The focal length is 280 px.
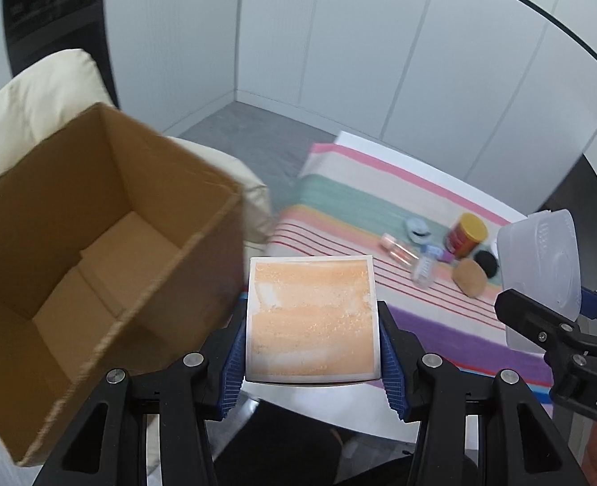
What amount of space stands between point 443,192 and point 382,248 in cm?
22.9

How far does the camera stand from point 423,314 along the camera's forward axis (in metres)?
0.348

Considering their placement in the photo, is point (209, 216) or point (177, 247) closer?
point (209, 216)

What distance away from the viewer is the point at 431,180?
0.523m

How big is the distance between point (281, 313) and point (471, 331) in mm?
370

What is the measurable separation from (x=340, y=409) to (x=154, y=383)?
266 millimetres

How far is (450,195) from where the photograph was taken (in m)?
0.505

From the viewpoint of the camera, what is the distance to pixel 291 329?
98mm

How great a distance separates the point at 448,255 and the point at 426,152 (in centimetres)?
97.0

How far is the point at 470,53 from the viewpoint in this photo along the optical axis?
0.724m

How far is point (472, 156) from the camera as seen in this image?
1.046m

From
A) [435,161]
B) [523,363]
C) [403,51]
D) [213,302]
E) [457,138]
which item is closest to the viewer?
[213,302]

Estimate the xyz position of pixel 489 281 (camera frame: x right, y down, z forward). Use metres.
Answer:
(0.333, 0.069, 0.393)

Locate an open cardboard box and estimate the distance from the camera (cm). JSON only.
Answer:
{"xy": [89, 258], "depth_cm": 35.1}

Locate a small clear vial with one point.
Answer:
(398, 248)

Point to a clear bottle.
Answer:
[424,266]

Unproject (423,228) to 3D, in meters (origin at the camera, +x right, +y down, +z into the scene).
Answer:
(0.205, -0.023, 0.419)

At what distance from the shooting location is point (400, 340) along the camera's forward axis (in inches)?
3.40

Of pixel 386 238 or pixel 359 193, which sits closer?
pixel 386 238

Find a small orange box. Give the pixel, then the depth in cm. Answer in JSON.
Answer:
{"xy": [311, 320], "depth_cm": 9.8}

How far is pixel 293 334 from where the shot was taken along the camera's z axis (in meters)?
0.097
